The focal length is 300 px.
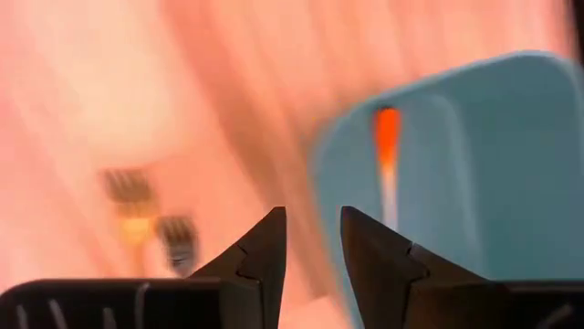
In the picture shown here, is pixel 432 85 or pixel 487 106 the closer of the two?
pixel 487 106

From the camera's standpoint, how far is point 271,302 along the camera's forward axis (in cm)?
6.9

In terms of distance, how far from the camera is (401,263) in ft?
0.215

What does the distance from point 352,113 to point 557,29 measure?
0.169 meters

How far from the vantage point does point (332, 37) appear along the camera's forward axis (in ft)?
0.662

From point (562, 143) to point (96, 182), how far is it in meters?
0.289

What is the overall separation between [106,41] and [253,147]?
11.3 cm

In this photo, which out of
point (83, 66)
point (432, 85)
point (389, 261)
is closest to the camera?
point (389, 261)

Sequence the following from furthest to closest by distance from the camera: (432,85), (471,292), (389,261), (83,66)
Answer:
(432,85), (83,66), (389,261), (471,292)

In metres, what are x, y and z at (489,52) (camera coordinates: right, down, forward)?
(0.147, -0.083, 0.217)

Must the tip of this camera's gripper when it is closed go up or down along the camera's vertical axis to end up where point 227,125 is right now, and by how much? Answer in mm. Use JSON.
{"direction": "up", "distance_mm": 45}

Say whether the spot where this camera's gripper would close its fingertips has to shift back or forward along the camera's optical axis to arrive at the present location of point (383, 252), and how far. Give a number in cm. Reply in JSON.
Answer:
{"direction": "back", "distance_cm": 3.7}

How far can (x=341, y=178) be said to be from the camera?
22.0cm

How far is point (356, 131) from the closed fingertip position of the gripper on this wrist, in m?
0.120

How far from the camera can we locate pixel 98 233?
0.672 feet

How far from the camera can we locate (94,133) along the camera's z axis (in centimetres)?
19.3

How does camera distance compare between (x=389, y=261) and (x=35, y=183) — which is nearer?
(x=389, y=261)

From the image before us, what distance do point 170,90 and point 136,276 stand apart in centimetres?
13.6

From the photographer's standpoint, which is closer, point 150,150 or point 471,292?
point 471,292

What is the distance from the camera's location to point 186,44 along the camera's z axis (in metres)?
0.191

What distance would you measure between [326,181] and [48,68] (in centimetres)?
19.5

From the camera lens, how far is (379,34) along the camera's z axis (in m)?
0.205

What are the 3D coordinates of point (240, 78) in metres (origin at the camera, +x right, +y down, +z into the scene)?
(-0.034, -0.058, 0.199)

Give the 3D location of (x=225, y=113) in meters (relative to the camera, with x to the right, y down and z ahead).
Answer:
(-0.044, -0.035, 0.202)

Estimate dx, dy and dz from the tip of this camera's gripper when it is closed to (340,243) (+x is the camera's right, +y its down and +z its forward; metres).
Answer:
(0.028, 0.042, 0.120)

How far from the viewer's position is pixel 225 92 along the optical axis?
0.654ft

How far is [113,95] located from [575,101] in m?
0.266
